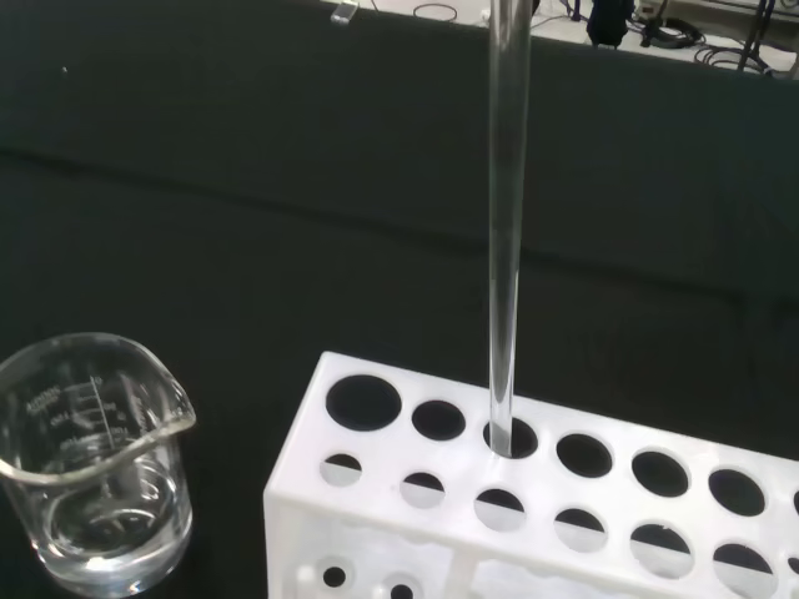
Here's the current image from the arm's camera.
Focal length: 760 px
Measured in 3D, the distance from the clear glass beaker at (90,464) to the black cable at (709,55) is 253 cm.
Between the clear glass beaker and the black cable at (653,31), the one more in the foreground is the clear glass beaker.
